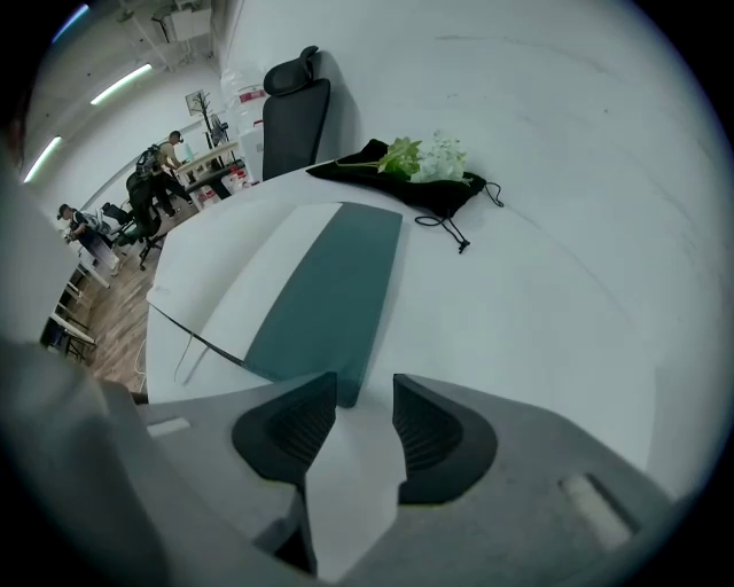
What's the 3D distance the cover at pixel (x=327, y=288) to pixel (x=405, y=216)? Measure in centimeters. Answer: 15.9cm.
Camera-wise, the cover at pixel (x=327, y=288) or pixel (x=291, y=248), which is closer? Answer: The cover at pixel (x=327, y=288).
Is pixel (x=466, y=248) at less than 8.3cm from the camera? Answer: No.
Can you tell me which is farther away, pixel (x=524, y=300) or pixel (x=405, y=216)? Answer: Pixel (x=405, y=216).
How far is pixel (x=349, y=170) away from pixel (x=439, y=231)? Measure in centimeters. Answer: 23.3cm.
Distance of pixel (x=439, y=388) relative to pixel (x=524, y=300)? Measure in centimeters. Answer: 15.3cm.
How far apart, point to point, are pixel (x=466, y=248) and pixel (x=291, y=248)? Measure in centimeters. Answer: 20.6cm.
